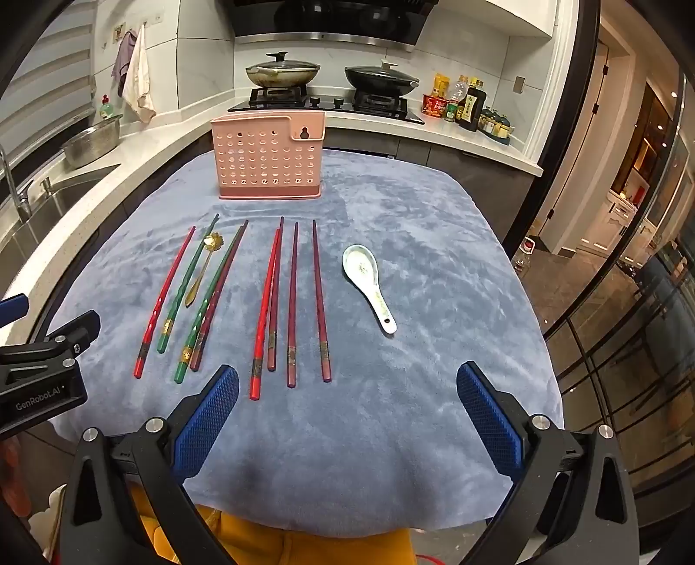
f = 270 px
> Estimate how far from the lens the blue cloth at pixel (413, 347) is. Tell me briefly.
Somewhere near 10.3 inches.
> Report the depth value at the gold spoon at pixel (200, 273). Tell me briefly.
Depth: 11.8 inches.
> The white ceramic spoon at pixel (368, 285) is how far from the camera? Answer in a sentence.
The white ceramic spoon at pixel (368, 285) sits about 12.0 inches away.
